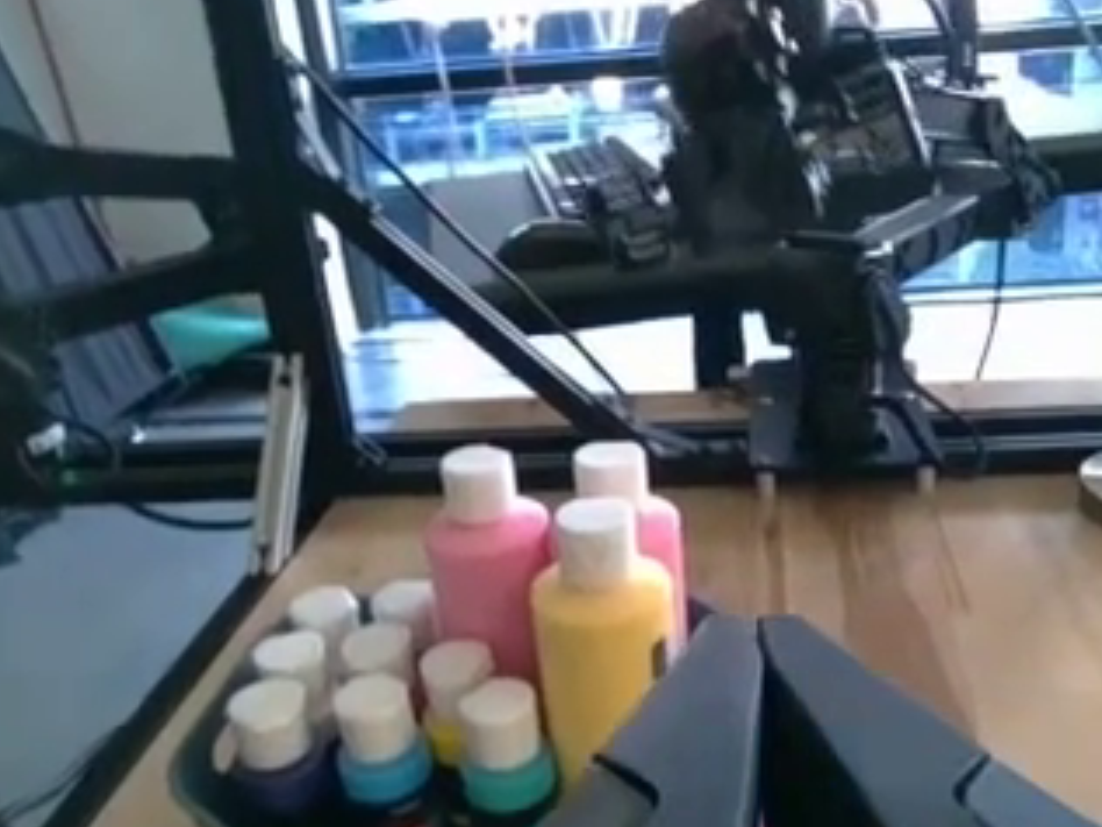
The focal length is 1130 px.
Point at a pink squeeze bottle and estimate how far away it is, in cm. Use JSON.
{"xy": [486, 563], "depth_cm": 42.8}
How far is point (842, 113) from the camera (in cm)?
61.4
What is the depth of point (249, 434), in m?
0.847
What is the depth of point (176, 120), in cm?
313.9
